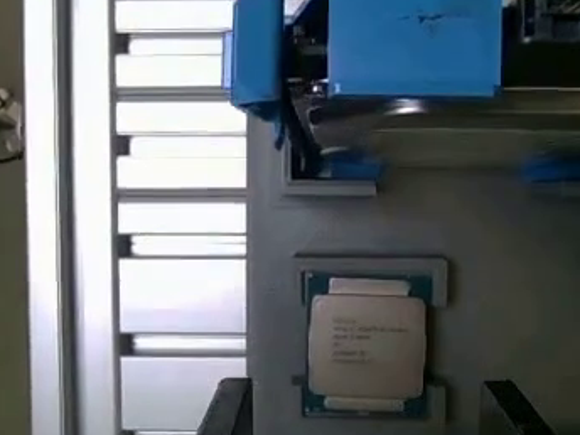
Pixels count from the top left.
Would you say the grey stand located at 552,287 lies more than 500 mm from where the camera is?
Nope
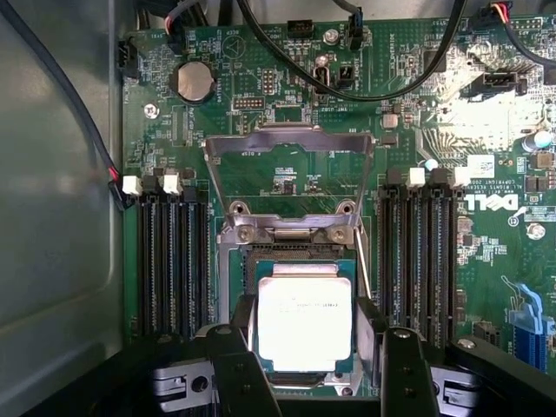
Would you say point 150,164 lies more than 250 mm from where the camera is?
Nope
